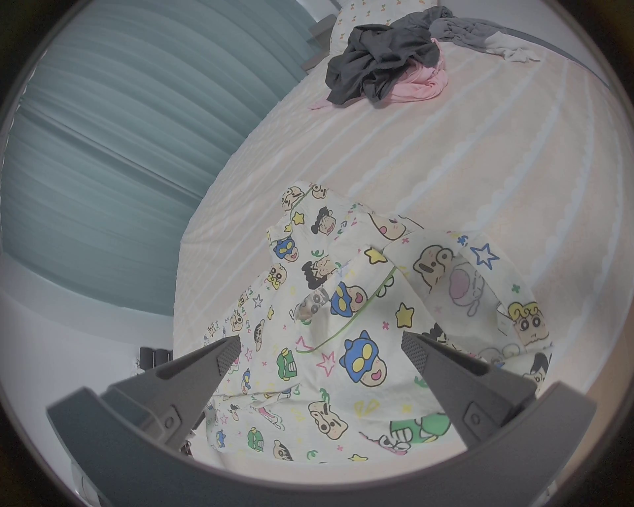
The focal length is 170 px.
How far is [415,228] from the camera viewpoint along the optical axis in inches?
6.74

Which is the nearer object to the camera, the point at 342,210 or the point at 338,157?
the point at 342,210

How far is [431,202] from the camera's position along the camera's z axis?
173 millimetres

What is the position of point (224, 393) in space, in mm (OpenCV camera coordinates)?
(-202, 306, 278)

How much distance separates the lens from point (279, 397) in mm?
195

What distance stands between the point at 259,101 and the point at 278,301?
1.39 m

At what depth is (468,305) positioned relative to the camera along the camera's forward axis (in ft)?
0.40

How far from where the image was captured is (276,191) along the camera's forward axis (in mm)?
389

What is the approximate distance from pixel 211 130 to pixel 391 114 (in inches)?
49.31

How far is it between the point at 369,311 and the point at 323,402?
0.11 m

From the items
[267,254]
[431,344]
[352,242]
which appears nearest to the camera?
[431,344]

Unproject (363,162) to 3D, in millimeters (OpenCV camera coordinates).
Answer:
(77, -149, 255)

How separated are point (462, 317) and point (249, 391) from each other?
33.1cm

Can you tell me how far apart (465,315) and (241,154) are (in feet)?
3.36

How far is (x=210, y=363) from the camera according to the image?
0.198 feet

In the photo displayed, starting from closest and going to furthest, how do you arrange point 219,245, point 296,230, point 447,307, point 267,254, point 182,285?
1. point 447,307
2. point 296,230
3. point 267,254
4. point 219,245
5. point 182,285

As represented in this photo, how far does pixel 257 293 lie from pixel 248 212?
0.25 metres

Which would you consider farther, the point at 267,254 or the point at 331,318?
the point at 267,254

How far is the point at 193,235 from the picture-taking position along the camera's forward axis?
839 mm

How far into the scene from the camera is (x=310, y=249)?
251 mm

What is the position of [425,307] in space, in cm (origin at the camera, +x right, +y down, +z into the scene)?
(10.3, 5.1, 14.0)

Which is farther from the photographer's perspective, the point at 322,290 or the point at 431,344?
the point at 322,290

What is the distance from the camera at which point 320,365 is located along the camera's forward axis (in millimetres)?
174
